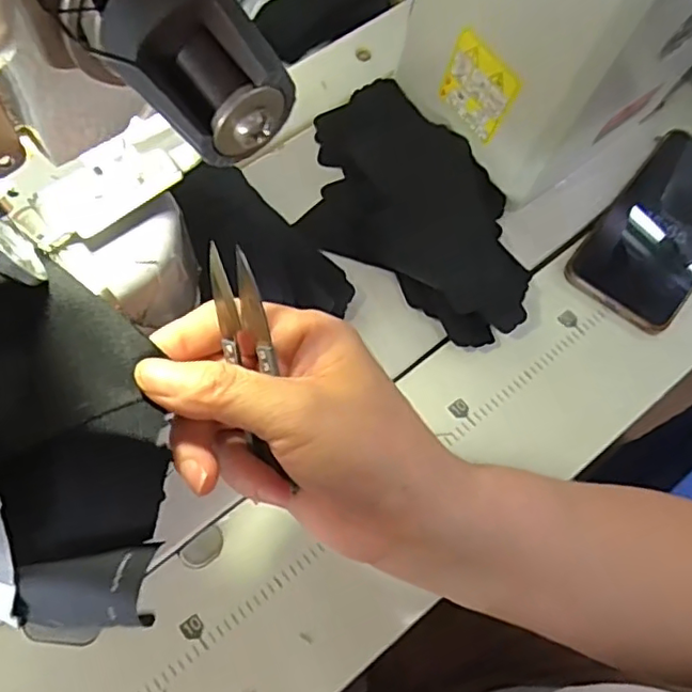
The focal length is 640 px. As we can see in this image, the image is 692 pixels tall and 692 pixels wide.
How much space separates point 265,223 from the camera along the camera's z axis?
39.6 cm

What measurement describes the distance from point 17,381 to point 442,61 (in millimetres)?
318

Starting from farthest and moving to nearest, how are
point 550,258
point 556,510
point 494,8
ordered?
point 550,258 → point 494,8 → point 556,510

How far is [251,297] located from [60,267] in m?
0.07

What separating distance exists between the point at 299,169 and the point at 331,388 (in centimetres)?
26.6

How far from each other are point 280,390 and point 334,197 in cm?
24.9

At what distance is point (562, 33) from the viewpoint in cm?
32.1

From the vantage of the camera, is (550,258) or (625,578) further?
(550,258)

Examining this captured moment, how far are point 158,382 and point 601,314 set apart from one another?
1.038ft

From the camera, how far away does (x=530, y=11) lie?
0.33 meters

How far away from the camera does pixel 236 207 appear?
38.5 centimetres

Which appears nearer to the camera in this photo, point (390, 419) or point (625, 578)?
point (390, 419)

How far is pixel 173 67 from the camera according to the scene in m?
0.10

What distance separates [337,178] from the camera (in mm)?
439

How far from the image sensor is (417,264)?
1.346ft

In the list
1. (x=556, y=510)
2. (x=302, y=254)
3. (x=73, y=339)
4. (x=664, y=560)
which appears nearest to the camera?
(x=73, y=339)

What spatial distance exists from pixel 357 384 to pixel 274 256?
0.18m

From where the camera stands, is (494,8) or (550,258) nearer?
(494,8)

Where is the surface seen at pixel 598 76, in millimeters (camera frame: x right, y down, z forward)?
(128, -137, 324)

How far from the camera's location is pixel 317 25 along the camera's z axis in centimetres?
51.8

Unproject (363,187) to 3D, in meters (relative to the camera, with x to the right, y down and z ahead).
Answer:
(0.012, -0.107, 0.432)

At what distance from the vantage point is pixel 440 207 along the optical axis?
0.42 m

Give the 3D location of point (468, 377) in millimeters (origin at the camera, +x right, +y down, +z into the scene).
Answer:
(79, 20, 411)
